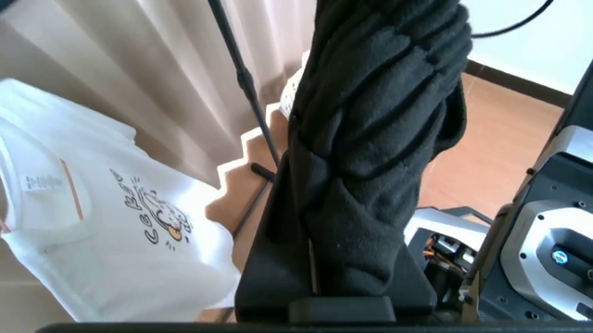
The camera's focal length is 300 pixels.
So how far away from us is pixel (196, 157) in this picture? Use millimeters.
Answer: 1112 mm
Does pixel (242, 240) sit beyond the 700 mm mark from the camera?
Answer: yes
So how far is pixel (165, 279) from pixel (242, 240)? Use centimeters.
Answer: 84.4 cm
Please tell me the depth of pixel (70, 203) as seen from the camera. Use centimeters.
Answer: 39.4 cm
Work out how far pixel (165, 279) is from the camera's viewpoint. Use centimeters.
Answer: 45.7 cm
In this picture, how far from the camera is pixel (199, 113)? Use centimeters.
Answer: 98.8 cm
